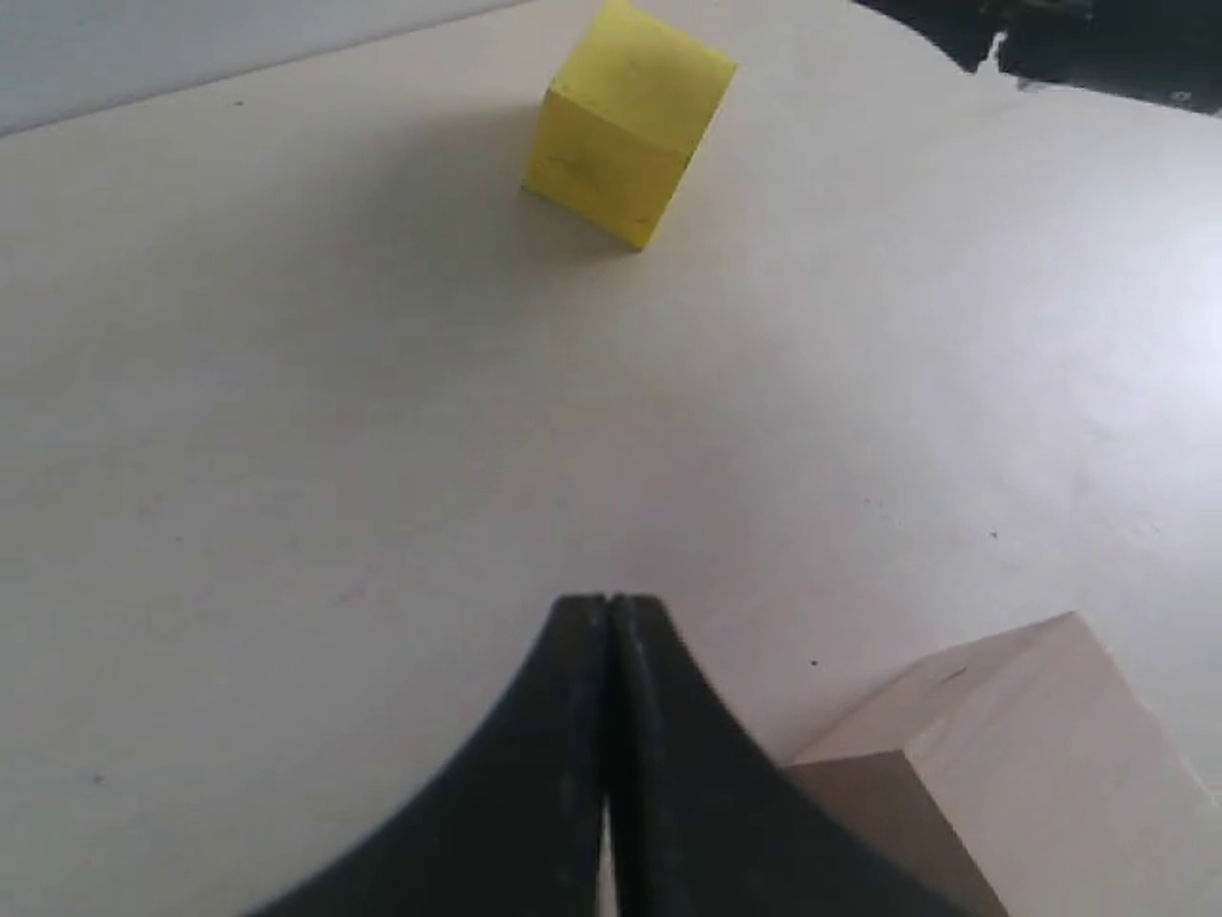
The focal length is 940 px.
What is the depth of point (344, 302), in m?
0.36
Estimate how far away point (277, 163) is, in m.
0.38
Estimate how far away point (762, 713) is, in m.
0.34
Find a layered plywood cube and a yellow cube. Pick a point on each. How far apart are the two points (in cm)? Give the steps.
Layered plywood cube: at (1007, 772), depth ≈ 26.7 cm
Yellow cube: at (634, 96), depth ≈ 35.0 cm
Offset across the image ≈ 24.2 cm
Depth offset = 35.0 − 26.7 = 8.3 cm
Straight-line distance = √(offset across the image² + depth offset²) = √(24.2² + 8.3²) = 25.6 cm
